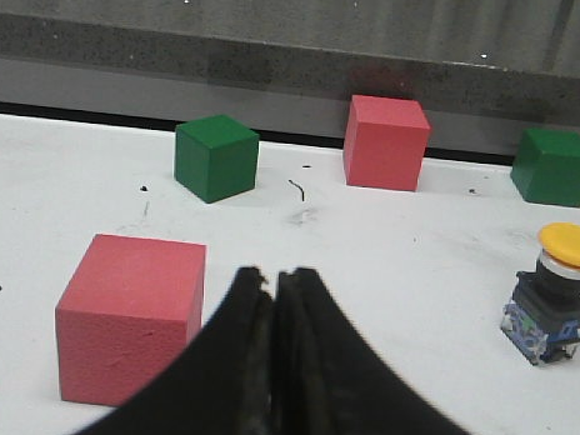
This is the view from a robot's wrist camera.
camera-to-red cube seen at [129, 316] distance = 27.6 cm
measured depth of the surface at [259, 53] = 53.5 cm
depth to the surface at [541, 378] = 35.8 cm
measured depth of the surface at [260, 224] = 45.8 cm
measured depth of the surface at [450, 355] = 36.4 cm
